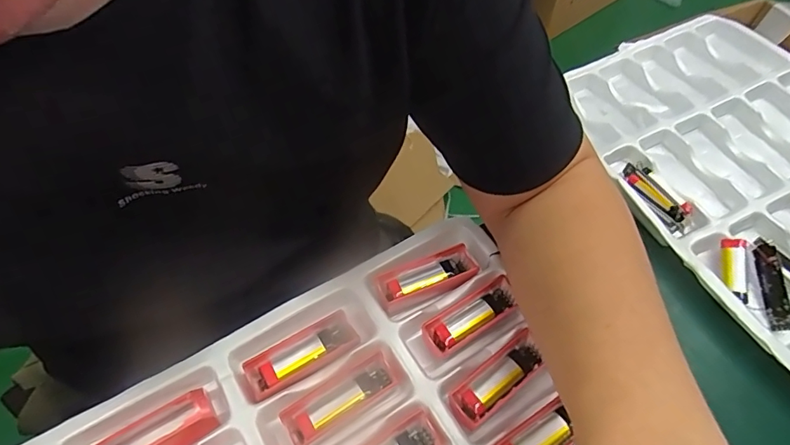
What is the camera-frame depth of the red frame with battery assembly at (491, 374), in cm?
33.7
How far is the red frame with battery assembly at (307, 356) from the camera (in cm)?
34.2
